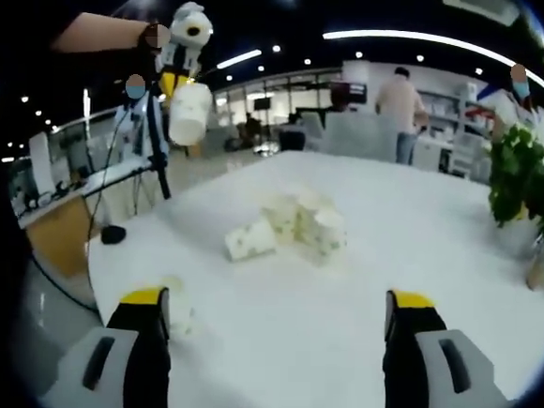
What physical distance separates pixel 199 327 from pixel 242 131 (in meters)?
5.673

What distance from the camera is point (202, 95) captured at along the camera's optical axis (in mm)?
255

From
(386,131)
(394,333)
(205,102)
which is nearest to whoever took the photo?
(394,333)

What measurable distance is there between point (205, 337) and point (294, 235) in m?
0.245

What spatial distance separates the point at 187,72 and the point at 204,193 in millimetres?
467

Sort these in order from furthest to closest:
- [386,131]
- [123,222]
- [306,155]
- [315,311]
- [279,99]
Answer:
[279,99] > [306,155] > [386,131] > [123,222] > [315,311]

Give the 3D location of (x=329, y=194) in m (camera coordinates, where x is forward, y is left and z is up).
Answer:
(0.593, -0.177, 0.029)

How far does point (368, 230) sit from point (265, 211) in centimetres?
23.2

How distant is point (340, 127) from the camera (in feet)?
3.500

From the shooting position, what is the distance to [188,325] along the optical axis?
19.0 cm

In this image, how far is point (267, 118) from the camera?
5365 mm

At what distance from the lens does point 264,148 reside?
16.549ft

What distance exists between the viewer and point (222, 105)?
549.2 centimetres

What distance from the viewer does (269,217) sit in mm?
362

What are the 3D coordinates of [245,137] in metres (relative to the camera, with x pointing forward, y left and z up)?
(5.351, 0.754, 1.873)

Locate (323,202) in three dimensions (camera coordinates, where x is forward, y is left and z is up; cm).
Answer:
(36.0, -9.4, 0.3)

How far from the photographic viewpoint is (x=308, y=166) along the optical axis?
909 mm

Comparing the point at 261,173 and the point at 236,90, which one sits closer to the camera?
the point at 261,173

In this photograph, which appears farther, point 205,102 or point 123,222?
point 123,222

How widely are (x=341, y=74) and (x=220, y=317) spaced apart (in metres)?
5.580

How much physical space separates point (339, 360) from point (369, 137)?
1084 millimetres

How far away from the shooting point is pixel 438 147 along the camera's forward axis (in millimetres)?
1847

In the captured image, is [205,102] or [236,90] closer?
[205,102]
